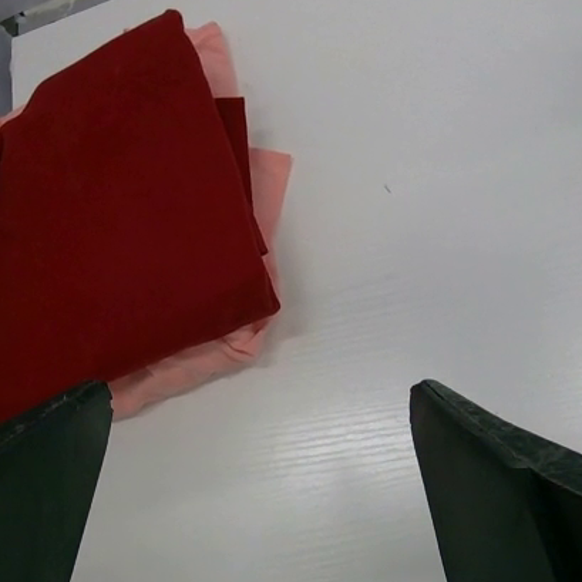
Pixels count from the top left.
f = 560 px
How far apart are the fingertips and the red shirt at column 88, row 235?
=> approx. 225 mm
